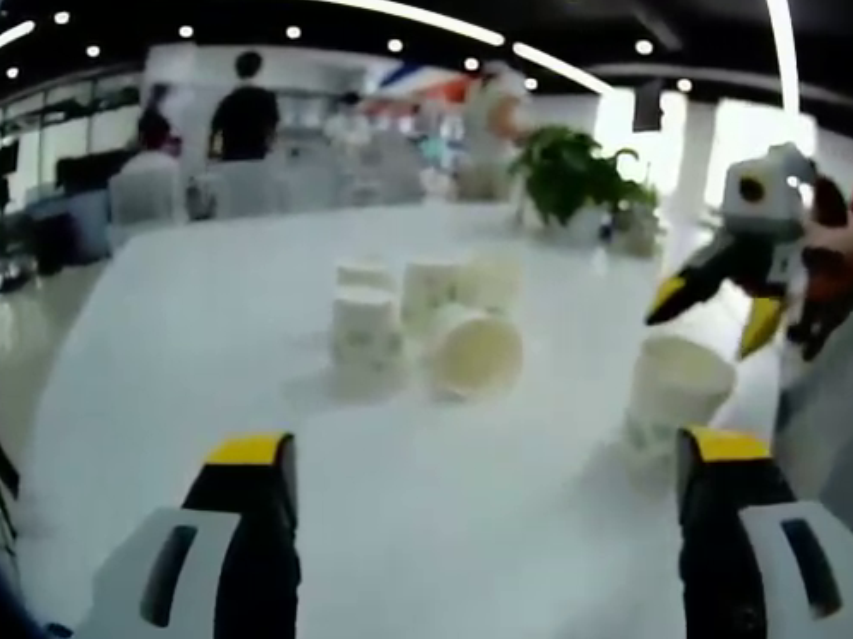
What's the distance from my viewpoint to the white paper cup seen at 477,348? 30.0 cm.
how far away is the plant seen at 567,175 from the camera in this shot 85.0 cm.
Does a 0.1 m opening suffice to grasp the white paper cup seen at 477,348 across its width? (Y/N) Y.
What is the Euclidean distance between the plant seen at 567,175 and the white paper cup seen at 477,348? 67.0 cm.
